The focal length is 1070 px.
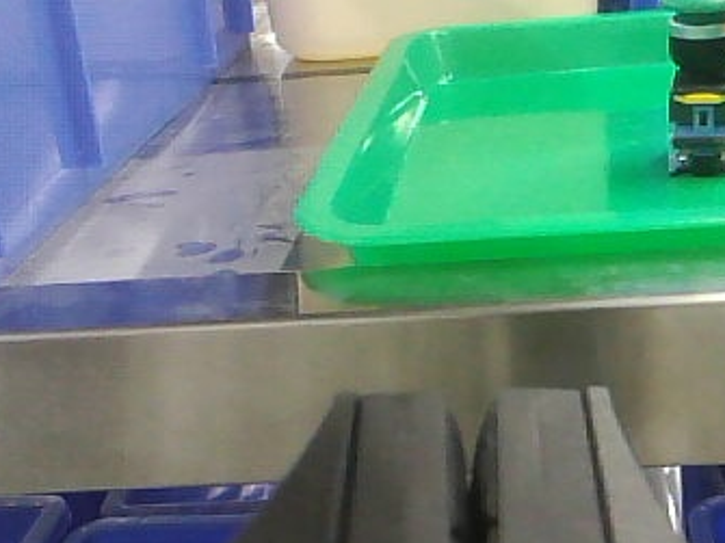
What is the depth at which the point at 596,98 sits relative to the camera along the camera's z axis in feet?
1.846

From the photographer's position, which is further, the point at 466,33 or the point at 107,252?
the point at 466,33

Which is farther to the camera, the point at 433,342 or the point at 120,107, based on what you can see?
the point at 120,107

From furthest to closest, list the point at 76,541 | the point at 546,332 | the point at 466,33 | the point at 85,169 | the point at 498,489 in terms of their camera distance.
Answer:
the point at 76,541
the point at 466,33
the point at 85,169
the point at 546,332
the point at 498,489

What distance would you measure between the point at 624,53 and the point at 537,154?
15.3cm

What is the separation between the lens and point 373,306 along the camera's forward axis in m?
0.327

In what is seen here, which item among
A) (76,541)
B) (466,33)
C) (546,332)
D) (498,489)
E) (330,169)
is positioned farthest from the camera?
(76,541)

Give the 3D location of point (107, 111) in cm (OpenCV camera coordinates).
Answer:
(-12.3, -7.8, 53.0)

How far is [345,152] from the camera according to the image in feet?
1.428

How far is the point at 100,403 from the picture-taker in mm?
344

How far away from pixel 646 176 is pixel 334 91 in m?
0.249

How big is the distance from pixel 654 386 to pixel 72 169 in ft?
0.942

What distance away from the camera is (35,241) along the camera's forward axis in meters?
0.450

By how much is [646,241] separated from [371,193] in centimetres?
13.8

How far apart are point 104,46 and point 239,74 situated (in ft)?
0.641

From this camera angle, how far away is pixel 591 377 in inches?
12.43

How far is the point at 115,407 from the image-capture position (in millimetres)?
344

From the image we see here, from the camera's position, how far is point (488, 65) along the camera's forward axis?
625 millimetres

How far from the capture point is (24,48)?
44.3cm

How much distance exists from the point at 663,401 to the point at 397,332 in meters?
0.082

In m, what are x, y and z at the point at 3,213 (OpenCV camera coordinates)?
(-0.135, -0.023, 0.423)

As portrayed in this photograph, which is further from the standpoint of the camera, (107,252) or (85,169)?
(85,169)

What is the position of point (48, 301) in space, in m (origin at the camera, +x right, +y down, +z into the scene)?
(-0.101, 0.009, 0.363)
